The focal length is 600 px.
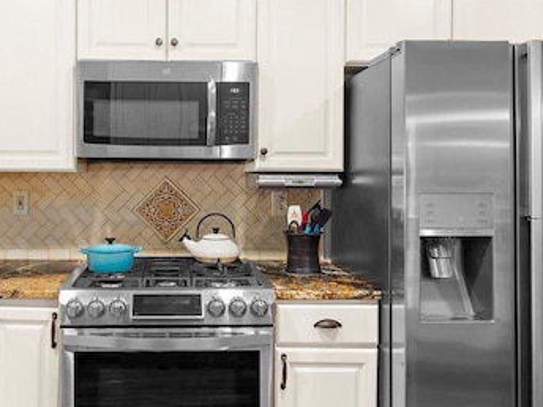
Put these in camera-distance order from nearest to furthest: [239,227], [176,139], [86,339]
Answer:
[86,339] → [176,139] → [239,227]

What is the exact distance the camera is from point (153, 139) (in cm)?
247

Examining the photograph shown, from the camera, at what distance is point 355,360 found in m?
2.31

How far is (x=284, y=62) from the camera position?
2593mm

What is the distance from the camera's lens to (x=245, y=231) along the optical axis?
2.95 metres

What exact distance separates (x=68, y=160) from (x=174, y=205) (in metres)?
0.61

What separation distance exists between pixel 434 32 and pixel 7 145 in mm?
1915

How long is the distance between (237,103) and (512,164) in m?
1.05

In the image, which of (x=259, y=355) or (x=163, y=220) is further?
(x=163, y=220)

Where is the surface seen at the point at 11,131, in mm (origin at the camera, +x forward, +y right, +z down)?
(2425, -1116, -308)

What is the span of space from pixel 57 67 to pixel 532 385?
213 cm

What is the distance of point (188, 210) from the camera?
115 inches

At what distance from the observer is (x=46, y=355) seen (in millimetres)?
2153

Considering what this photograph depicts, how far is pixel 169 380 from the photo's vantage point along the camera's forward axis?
83.9 inches

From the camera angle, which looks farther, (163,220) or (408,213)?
(163,220)

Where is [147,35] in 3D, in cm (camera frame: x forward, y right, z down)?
(250, -53, -73)

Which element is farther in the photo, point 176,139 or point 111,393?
point 176,139

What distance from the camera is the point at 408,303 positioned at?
2097 mm

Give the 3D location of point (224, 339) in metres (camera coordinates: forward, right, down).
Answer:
(2.15, -0.17, 0.48)

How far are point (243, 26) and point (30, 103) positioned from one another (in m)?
0.98

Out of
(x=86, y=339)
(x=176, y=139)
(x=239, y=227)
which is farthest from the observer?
(x=239, y=227)

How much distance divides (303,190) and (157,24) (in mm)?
1066

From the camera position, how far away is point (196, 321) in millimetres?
2131
